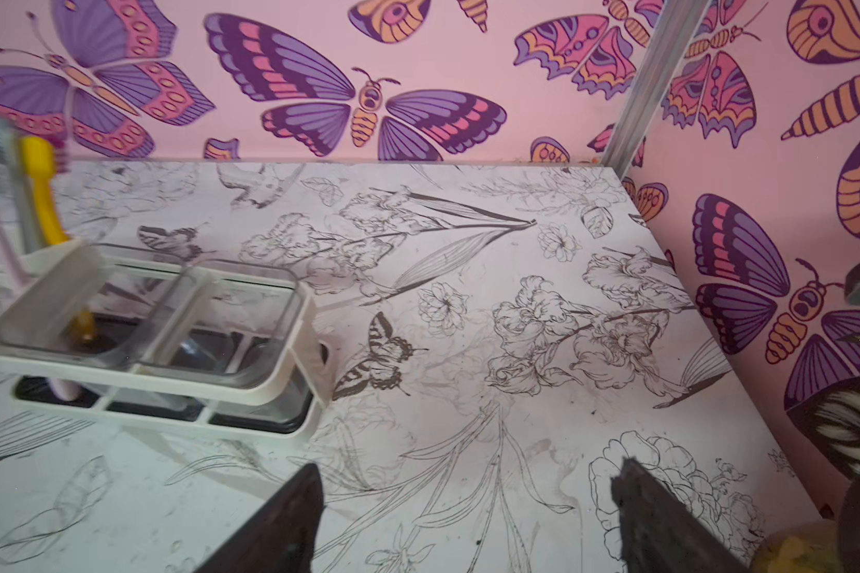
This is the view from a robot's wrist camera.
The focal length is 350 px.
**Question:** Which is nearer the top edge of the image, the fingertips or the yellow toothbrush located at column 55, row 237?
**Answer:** The yellow toothbrush located at column 55, row 237 is nearer the top of the image than the fingertips.

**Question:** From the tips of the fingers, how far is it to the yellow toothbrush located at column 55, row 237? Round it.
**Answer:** The yellow toothbrush located at column 55, row 237 is 0.32 meters away.

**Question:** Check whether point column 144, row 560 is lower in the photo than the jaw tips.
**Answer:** Yes.

